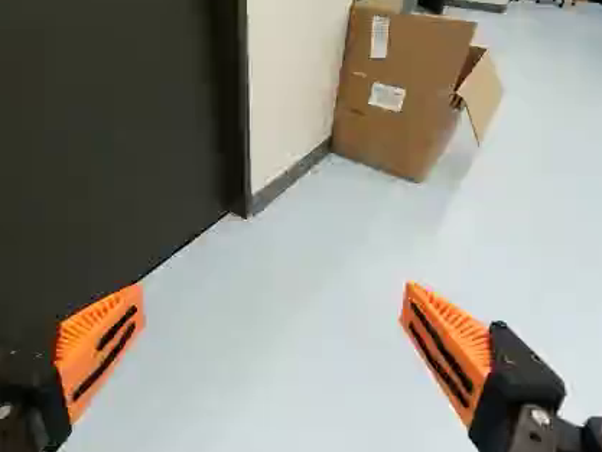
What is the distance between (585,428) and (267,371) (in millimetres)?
850

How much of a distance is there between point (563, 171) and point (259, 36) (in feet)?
5.369

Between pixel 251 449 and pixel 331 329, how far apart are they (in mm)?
365

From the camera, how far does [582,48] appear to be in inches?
142.85

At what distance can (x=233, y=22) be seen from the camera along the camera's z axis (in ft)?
3.049

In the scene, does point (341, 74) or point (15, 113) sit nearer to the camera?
point (15, 113)

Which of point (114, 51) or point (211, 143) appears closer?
point (114, 51)

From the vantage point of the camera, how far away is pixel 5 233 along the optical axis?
0.663 m

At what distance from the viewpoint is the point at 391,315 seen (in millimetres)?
1066

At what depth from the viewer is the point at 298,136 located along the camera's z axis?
148.0 cm

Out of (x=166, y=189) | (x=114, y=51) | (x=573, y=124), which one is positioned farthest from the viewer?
(x=573, y=124)

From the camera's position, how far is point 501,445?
11.4cm

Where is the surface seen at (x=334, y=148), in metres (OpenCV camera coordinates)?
(0.172, -0.409, 1.810)

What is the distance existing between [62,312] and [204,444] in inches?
19.27

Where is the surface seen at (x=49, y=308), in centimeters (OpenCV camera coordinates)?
(-63.3, 20.9, 81.8)

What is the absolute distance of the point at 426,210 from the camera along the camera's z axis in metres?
1.478

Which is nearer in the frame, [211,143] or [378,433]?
[378,433]

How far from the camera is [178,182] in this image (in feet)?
3.438

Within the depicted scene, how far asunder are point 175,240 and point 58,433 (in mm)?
1079

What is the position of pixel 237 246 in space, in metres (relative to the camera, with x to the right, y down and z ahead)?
(-0.223, 0.070, 1.200)

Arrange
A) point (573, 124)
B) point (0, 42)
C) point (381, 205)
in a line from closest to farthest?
point (0, 42), point (381, 205), point (573, 124)

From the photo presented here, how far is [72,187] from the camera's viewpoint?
0.755 meters

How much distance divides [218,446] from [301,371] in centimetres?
25.6
